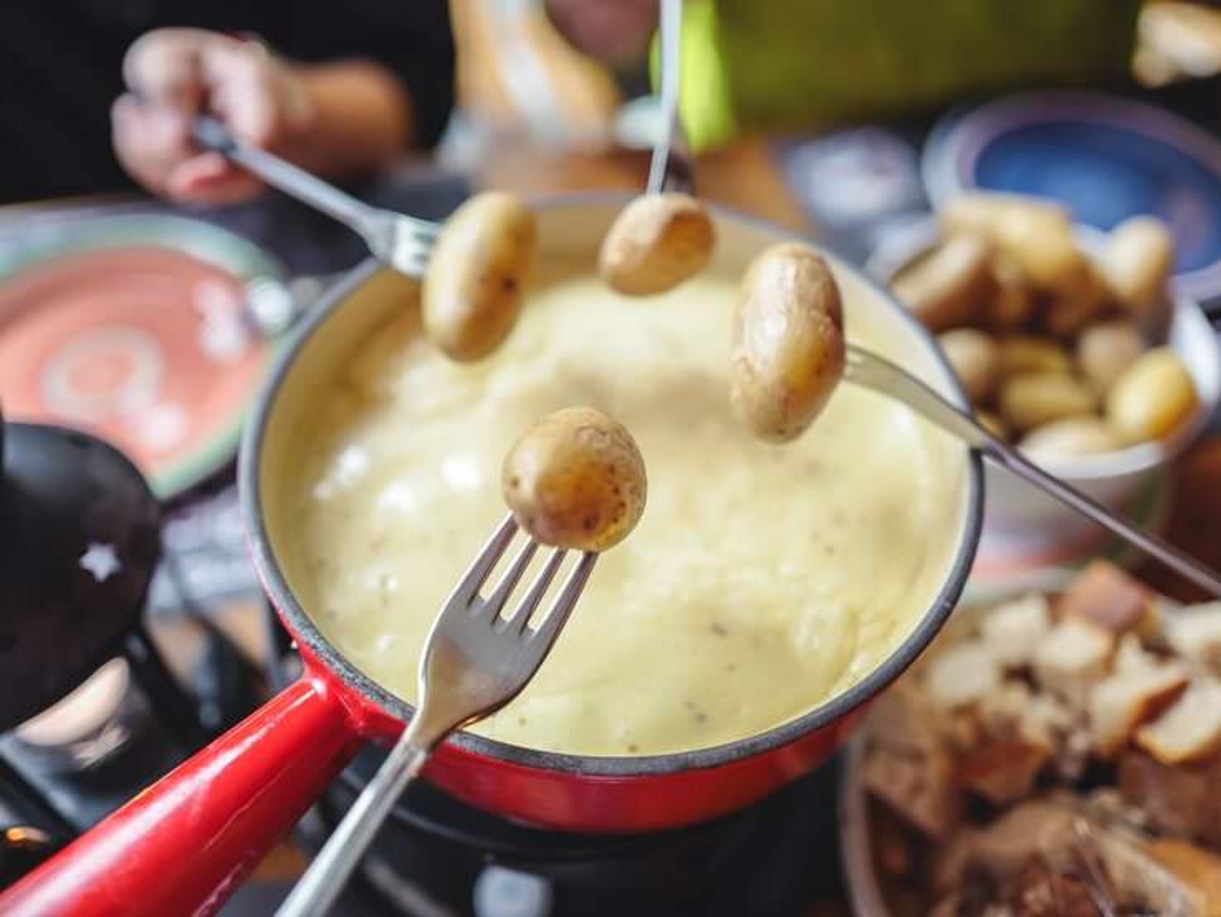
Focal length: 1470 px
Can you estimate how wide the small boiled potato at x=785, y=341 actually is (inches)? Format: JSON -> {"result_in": 1.3}
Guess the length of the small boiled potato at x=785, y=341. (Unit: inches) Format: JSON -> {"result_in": 2.3}
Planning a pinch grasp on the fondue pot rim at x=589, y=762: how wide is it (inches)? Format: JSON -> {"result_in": 7.6}
